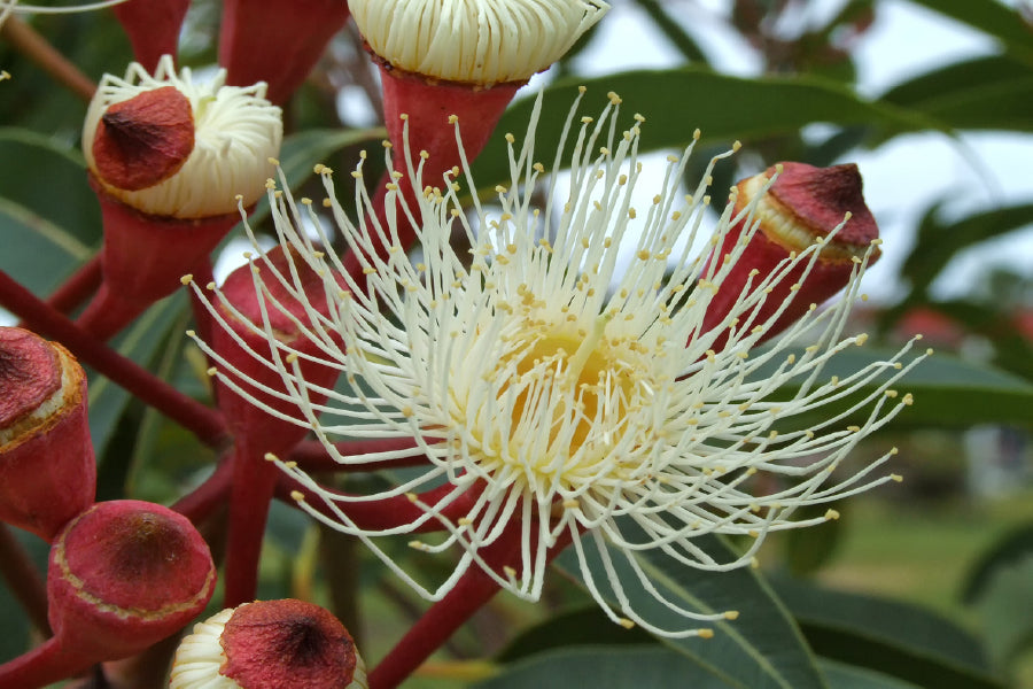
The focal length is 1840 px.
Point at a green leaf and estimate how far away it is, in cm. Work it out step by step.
Location: (694, 111)
Endpoints: (498, 125), (929, 118)
Size in the image = √((929 − 498)² + (125 − 118)²) = 431 px
True size ≈ 3.5 cm
Depth = focal length × true size / size in the image = 1840 × 3.5 / 431 = 14.9 cm
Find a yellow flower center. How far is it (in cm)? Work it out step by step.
Location: (564, 404)
Endpoints: (522, 480), (607, 319)
Size in the image = √((607 − 522)² + (480 − 319)²) = 182 px
True size ≈ 1.2 cm
Depth = focal length × true size / size in the image = 1840 × 1.2 / 182 = 12.1 cm
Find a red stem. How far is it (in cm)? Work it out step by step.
Location: (247, 520)
Endpoints: (237, 605), (246, 436)
Size in the image = √((246 − 237)² + (605 − 436)²) = 169 px
True size ≈ 1.0 cm
Depth = focal length × true size / size in the image = 1840 × 1.0 / 169 = 10.9 cm
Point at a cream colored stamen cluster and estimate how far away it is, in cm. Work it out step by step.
Location: (573, 370)
Endpoints: (200, 289), (888, 456)
Size in the image = √((888 − 200)² + (456 − 289)²) = 708 px
True size ≈ 4.6 cm
Depth = focal length × true size / size in the image = 1840 × 4.6 / 708 = 12.0 cm
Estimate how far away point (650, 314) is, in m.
0.124
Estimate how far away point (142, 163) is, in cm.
11.5
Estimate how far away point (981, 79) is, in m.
0.205
